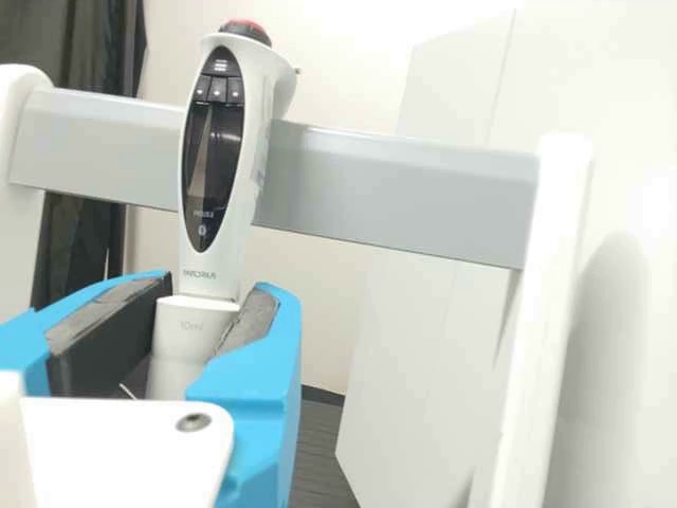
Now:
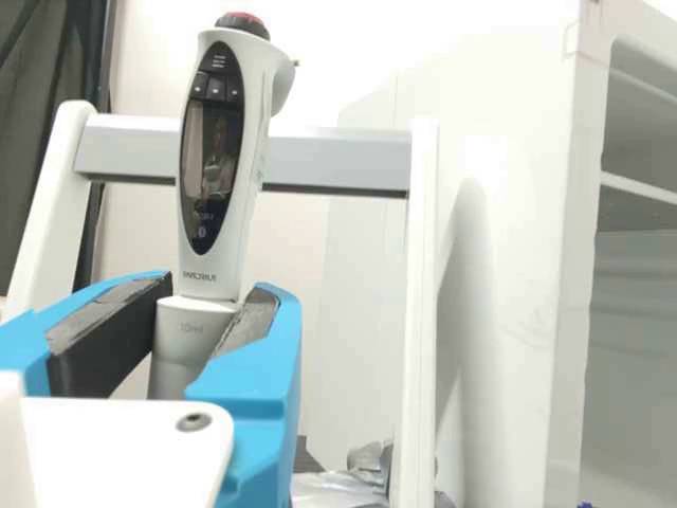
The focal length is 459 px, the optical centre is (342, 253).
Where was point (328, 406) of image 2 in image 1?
[362, 426]
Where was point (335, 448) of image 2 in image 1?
[366, 480]
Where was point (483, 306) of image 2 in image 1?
[609, 452]
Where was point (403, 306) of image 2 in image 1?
[485, 460]
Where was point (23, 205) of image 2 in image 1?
hidden
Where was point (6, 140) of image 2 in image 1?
[30, 29]
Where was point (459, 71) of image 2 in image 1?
[637, 35]
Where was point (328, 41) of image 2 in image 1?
out of view
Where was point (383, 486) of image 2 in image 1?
out of view
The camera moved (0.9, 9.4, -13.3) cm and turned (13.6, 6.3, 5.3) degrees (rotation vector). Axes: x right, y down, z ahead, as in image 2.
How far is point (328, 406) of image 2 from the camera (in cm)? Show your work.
Same point in image 1: (362, 426)
Lens distortion: small
Corrected for the turn = (362, 426) rotated by (-13.6, -6.3, -5.3) degrees = (334, 565)
Parallax in y = 565 - 406 = 159 px
Pixels from centre = 565 - 253 = 312 px
Depth = (focal length · move down - pixels from centre · move ahead) / parallax = (459 · 9.4 - 312 · (-13.3)) / 159 = (4314.6 - (-4149.6)) / 159 = 8464.2 / 159 = 53.2 cm
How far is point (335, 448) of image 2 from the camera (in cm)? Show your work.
Same point in image 1: (366, 480)
Lens distortion: small
Corrected for the turn = (366, 480) rotated by (-13.6, -6.3, -5.3) degrees = (345, 635)
Parallax in y = 635 - 448 = 187 px
Pixels from centre = 635 - 253 = 382 px
Depth = (focal length · move down - pixels from centre · move ahead) / parallax = (459 · 9.4 - 382 · (-13.3)) / 187 = (4314.6 - (-5080.6)) / 187 = 9395.2 / 187 = 50.2 cm
